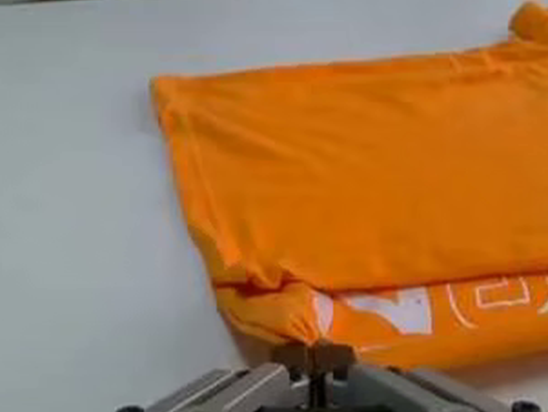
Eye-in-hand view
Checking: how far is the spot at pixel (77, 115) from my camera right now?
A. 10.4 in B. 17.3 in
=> B.
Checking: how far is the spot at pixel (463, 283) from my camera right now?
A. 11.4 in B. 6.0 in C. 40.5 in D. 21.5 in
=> A.
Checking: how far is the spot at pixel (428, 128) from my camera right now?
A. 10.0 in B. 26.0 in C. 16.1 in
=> C.
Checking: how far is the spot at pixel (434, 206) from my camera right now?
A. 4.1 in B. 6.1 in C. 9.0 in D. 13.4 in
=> D.
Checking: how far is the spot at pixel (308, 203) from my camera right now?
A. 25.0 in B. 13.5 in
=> B.
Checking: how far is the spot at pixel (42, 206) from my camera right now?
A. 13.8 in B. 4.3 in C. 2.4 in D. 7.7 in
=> A.
